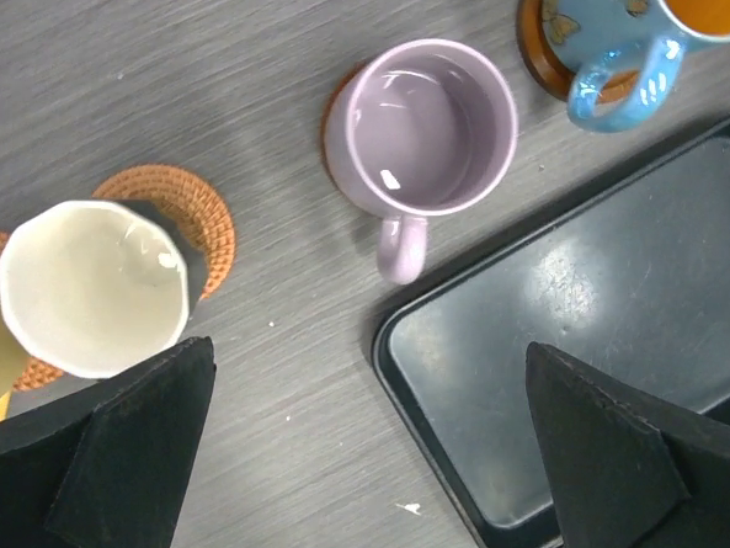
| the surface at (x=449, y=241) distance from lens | 39 centimeters |
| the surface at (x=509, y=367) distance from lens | 41 centimeters |
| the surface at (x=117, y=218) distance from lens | 24 centimeters |
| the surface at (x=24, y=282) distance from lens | 24 centimeters |
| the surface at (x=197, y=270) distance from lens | 29 centimeters |
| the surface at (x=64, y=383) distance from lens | 37 centimeters |
